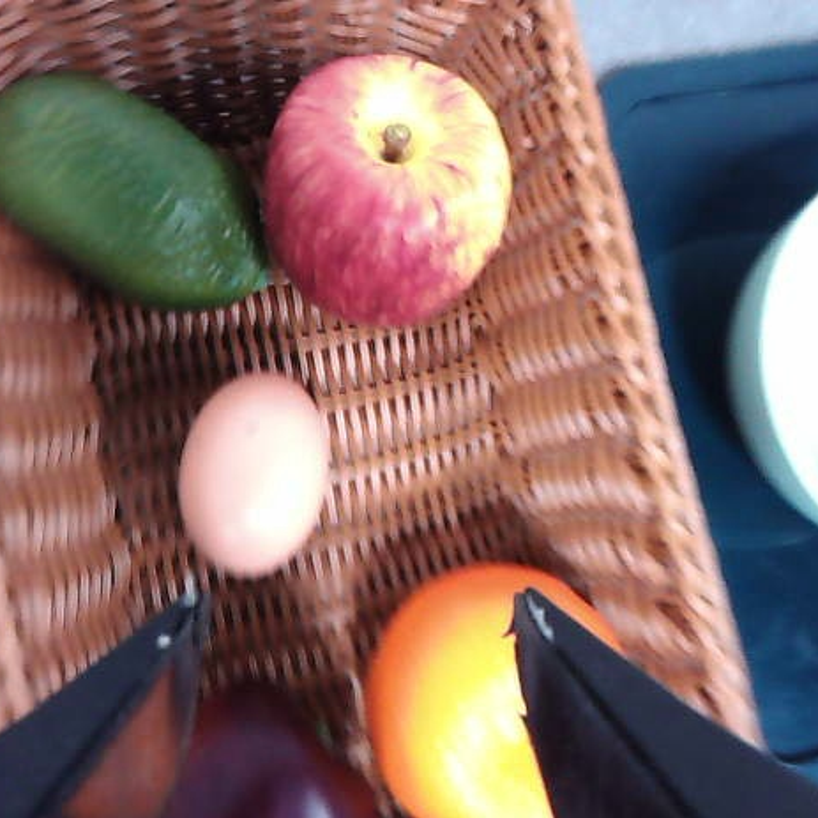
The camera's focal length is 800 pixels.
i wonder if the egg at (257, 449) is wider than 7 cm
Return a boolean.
False
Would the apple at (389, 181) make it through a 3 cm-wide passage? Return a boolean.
False
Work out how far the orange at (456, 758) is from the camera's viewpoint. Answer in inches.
I'd say 8.2 in.
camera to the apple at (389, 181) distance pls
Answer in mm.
The depth is 204 mm.
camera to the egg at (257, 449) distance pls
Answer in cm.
About 22.6 cm from the camera.
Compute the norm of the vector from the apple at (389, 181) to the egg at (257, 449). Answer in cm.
It comes to 8.1 cm.
